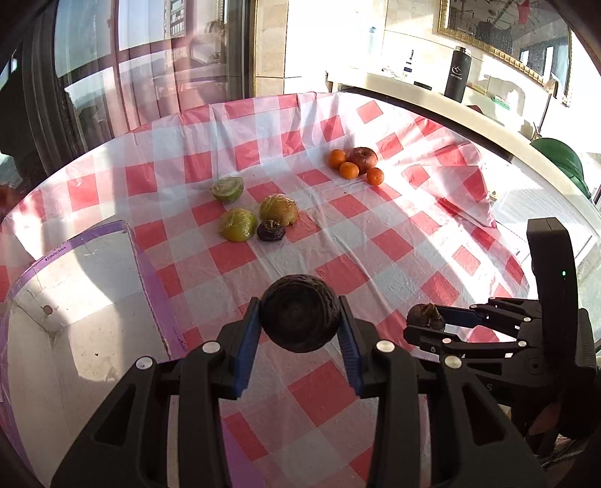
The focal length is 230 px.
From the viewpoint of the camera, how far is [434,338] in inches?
6.01

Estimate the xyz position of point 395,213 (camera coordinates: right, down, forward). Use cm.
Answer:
(18.5, -6.5, 41.7)

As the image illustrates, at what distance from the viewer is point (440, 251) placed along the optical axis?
35.6 centimetres

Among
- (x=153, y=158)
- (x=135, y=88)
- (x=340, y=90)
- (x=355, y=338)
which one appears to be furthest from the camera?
(x=340, y=90)

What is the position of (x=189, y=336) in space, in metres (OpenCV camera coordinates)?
(-0.131, 0.105, 0.238)

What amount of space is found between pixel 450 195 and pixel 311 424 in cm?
50.3

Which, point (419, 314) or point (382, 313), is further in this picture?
point (382, 313)

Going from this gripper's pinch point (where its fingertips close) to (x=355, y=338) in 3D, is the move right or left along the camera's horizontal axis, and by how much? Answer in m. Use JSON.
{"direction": "right", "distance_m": 0.022}

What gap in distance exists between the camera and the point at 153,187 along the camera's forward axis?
0.34 metres

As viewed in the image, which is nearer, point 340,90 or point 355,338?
point 355,338

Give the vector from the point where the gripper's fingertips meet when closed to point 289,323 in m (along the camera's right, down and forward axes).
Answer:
(-0.004, 0.000, -0.027)

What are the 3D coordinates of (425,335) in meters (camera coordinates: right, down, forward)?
(0.104, 0.073, 0.161)

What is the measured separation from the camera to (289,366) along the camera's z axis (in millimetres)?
226

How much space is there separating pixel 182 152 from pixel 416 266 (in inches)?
17.17

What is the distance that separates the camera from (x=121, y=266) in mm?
227

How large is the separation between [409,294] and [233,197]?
31.9 centimetres

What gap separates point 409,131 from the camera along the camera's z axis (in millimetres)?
436

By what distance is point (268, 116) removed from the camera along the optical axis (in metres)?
0.42

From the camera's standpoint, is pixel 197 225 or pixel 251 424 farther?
pixel 197 225

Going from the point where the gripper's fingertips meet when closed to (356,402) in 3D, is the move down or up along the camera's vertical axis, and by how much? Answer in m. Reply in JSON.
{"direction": "down", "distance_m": 0.130}

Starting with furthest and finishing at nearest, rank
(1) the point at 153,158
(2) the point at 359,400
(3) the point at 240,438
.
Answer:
(1) the point at 153,158, (2) the point at 359,400, (3) the point at 240,438

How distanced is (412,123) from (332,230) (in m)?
0.33

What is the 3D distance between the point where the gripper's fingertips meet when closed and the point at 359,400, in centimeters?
16.1

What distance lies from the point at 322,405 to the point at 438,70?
3.971 ft

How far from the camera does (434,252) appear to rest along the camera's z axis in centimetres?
35.5

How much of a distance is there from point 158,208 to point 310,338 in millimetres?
382

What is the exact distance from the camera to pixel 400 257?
1.118 ft
